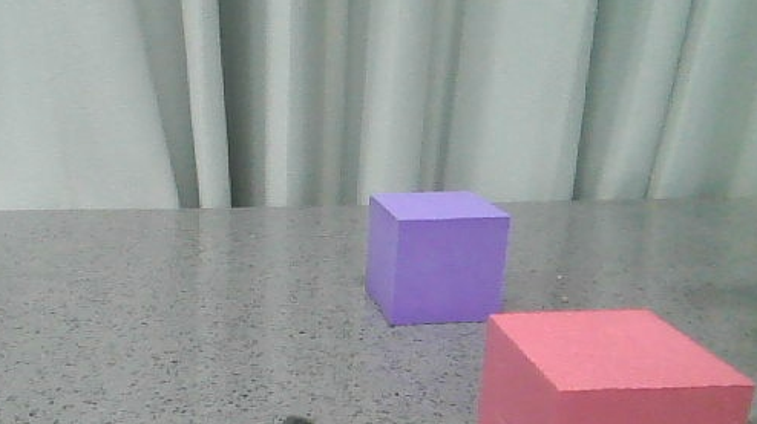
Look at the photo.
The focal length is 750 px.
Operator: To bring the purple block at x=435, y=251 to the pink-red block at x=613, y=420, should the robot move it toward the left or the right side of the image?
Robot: right
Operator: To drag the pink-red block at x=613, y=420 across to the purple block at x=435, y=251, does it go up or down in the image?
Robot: up
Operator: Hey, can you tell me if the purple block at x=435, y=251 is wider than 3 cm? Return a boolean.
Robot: true
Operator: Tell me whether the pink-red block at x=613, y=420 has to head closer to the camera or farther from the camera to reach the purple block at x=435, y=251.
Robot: farther
